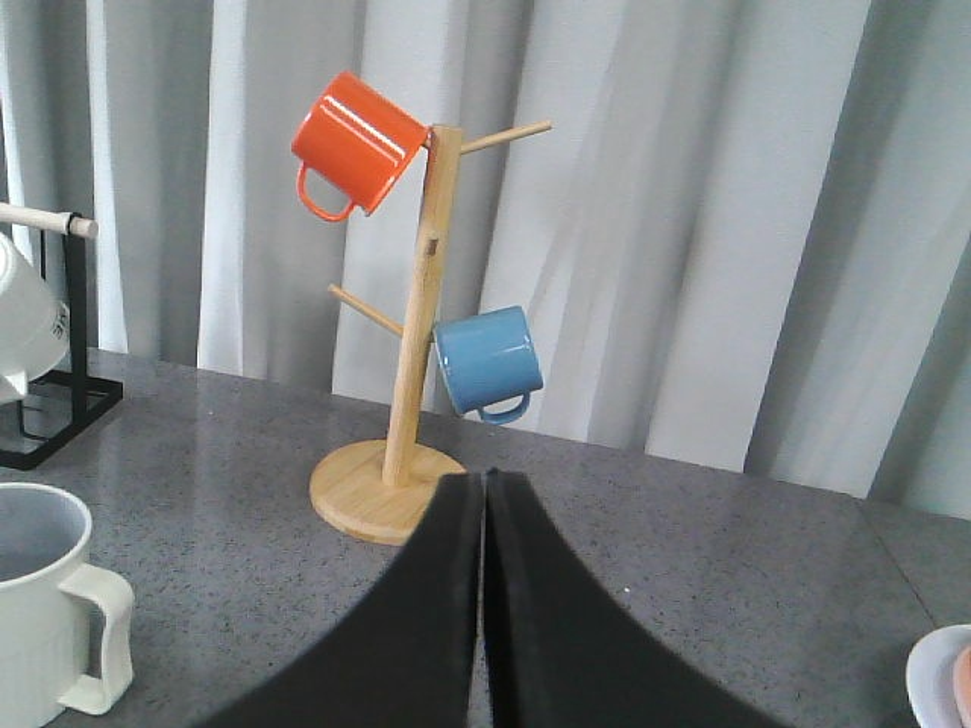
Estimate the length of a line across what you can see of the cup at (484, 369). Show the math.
True size ~ 6.8 cm
Endpoints: (445, 380), (536, 357)
Size in pixels = sqrt((536 - 445)**2 + (380 - 357)**2) = 94 px
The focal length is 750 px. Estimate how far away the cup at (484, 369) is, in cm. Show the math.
Distance = focal length * true size / size in pixels = 750 * 6.8 / 94 = 54.3 cm
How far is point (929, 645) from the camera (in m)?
0.48
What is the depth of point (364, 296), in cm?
71.5
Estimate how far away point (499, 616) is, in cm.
8.2
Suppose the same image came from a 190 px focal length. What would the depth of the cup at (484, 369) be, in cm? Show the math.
Distance = focal length * true size / size in pixels = 190 * 6.8 / 94 = 13.7 cm
